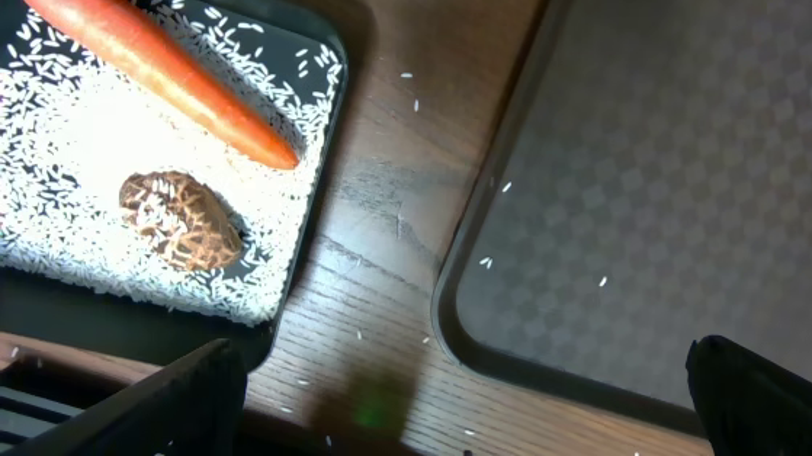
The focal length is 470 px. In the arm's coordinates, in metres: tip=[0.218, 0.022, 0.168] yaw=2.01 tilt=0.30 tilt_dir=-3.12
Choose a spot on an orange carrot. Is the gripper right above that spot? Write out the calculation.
Orange carrot: at (76, 0)
Going straight down, the gripper lands at: (428, 197)
Offset right in the image ≈ -0.155 m
Offset up in the image ≈ 0.096 m
Image right, in the arm's axes = (cos(yaw), sin(yaw)) = (cos(2.01), sin(2.01)) = (-0.425, 0.905)
Image up, in the arm's axes = (-sin(yaw), cos(yaw)) = (-0.905, -0.425)
Move = offset right · image right + offset up · image up = -0.155 · (-0.425, 0.905) + 0.096 · (-0.905, -0.425) = (-0.021, -0.181) m
Target = tip + move = (0.218, 0.022) + (-0.021, -0.181) = (0.197, -0.159) m
Distance to move = √((-0.021)² + (-0.181)²) = 0.182 m
Lined up (within 0.02 m)? 0.182 ≥ 0.02, so no
